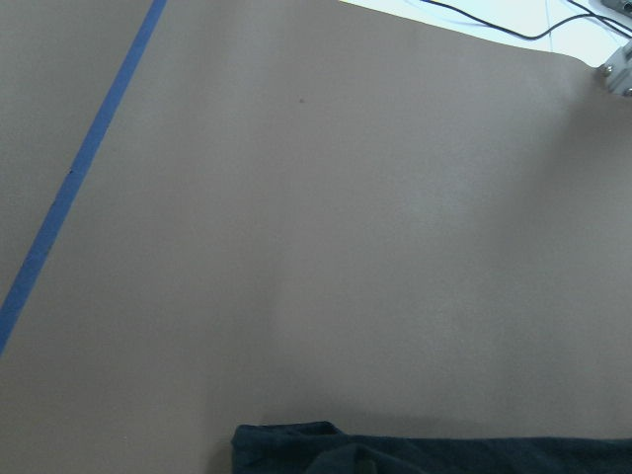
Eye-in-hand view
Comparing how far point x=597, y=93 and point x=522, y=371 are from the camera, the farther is point x=597, y=93.
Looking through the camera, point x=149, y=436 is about 22.4 cm away.
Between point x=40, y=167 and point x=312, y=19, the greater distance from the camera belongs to point x=312, y=19.
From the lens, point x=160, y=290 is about 25.5 cm away.
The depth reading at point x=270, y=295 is 26.4 cm.
